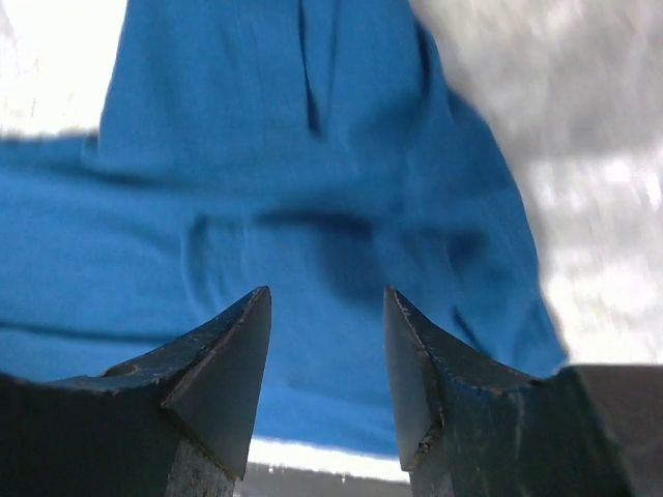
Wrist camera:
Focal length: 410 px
camera-to-point (432, 130) distance = 17 cm
estimated depth of point (633, 188) = 17 cm
depth reading for point (286, 307) = 24 cm
depth reading for point (101, 212) = 25 cm
point (346, 158) depth value = 18 cm
camera depth of point (499, 260) = 20 cm
distance from camera to point (559, 201) = 18 cm
